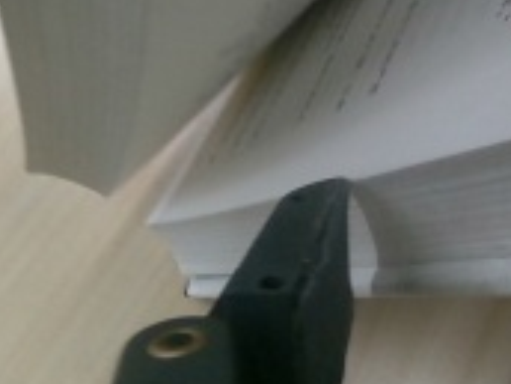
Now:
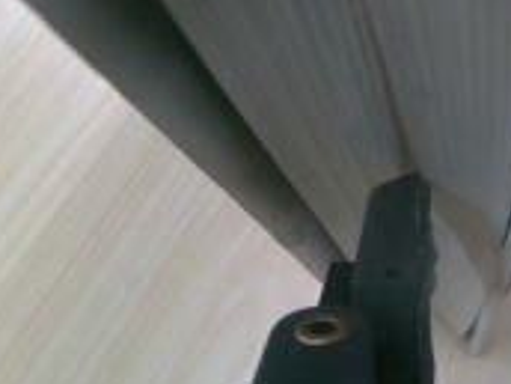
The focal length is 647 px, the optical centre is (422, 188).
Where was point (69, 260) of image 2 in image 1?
[24, 334]
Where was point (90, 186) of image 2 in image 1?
[59, 241]
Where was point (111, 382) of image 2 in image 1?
out of view
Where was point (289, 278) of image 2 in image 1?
hidden
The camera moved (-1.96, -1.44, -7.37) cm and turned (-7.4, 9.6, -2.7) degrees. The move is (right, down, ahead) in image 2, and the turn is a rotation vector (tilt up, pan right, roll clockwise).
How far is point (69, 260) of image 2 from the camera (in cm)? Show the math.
In image 1: (24, 334)
Lens distortion: small
Without the rotation = (24, 334) rotated by (7.4, -9.6, 2.7) degrees = (-139, 238)
Shift in x = -139 - 69 = -208 px
Pixels from centre = -139 - 422 = -561 px
Depth = (focal length · move right - pixels from centre · move ahead) / shift = (647 · (-1.96) - (-561) · (-7.37)) / (-208) = (-1268.12 - 4134.57) / (-208) = -5402.69 / (-208) = 26.0 cm
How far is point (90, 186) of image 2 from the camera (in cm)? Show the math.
In image 1: (59, 241)
Lens distortion: small
Without the rotation = (59, 241) rotated by (7.4, -9.6, 2.7) degrees = (-100, 136)
Shift in x = -100 - 90 = -190 px
Pixels from centre = -100 - 422 = -522 px
Depth = (focal length · move right - pixels from centre · move ahead) / shift = (647 · (-1.96) - (-522) · (-7.37)) / (-190) = (-1268.12 - 3847.14) / (-190) = -5115.26 / (-190) = 26.9 cm
